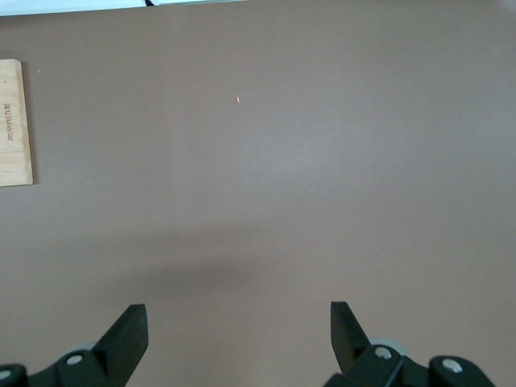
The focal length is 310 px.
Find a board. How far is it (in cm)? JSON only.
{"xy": [14, 121], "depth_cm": 58.9}
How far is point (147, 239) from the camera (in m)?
0.61
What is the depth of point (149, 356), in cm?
62.0
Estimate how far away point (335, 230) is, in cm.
62.0
